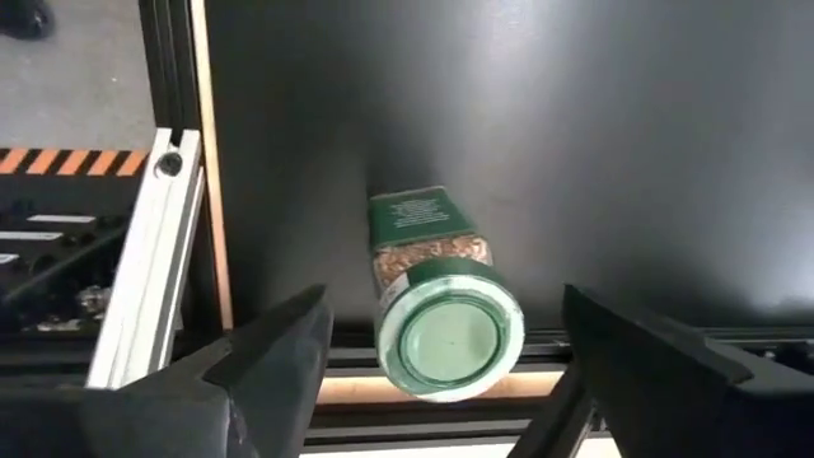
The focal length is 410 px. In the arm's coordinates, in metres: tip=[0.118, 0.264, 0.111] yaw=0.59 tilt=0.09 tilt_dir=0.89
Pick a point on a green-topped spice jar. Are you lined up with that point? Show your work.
Green-topped spice jar: at (439, 312)
Spot straight below the gripper: (447, 288)
Gap right in the picture ≈ -0.003 m
Gap up in the picture ≈ -0.006 m
Picture right, in the arm's axes = (cos(yaw), sin(yaw)) = (cos(0.59), sin(0.59)) = (0.831, 0.556)
Picture up, in the arm's axes = (-sin(yaw), cos(yaw)) = (-0.556, 0.831)
Move = gap right * picture right + gap up * picture up = -0.003 * (0.831, 0.556) + (-0.006) * (-0.556, 0.831) = (0.001, -0.007) m
New position = tip + move = (0.118, 0.264) + (0.001, -0.007) = (0.119, 0.257) m
Length of the move = sqrt(0.001^2 + (-0.007)^2) = 0.007 m
Lined up (within 0.02 m)? 0.007 < 0.02, so yes
